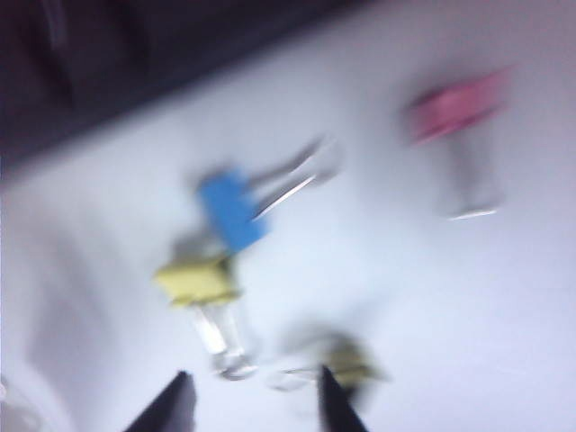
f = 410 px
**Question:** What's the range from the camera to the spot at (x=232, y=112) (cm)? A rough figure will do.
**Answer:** 13 cm

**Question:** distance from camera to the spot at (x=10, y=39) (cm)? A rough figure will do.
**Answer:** 10 cm

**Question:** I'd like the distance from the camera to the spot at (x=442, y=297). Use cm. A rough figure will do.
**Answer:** 15 cm

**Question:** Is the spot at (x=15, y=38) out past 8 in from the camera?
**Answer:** no

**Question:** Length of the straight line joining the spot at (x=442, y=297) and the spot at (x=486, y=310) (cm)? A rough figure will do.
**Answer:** 2 cm

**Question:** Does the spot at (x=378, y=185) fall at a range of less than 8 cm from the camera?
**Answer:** no

